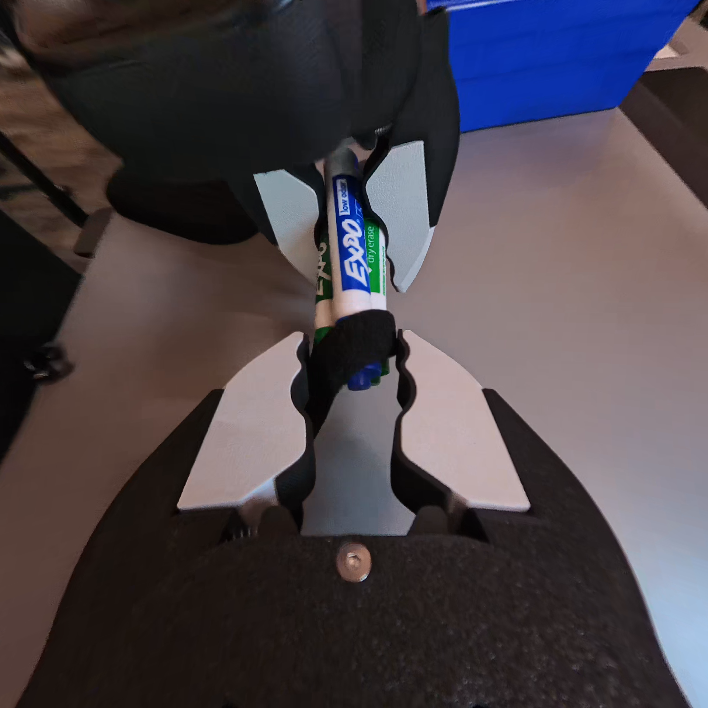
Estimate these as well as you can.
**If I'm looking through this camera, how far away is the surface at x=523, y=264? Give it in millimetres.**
246 millimeters

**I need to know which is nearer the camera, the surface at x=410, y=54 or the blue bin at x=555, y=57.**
The surface at x=410, y=54

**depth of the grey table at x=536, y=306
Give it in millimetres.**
227 millimeters

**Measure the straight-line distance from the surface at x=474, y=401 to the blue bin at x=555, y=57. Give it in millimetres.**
384 millimeters

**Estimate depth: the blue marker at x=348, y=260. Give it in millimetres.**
126 millimeters

